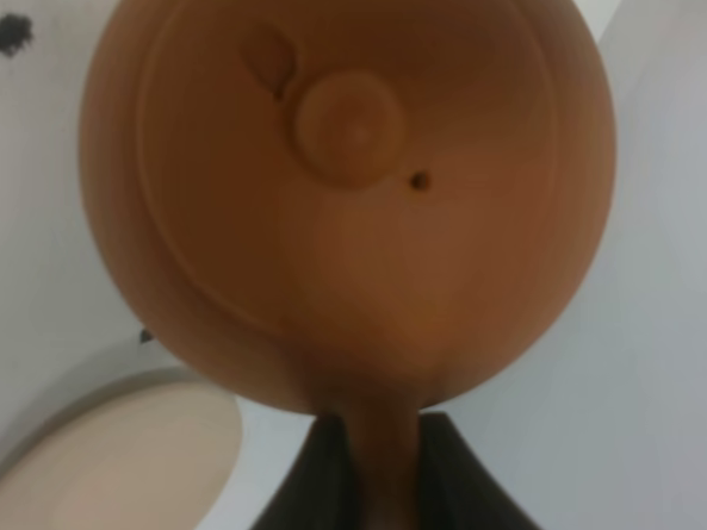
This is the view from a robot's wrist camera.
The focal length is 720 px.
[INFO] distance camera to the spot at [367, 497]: 0.101 meters
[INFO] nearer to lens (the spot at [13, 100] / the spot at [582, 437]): the spot at [13, 100]
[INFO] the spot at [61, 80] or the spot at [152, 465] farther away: the spot at [152, 465]
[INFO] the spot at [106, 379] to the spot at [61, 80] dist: 0.103 meters
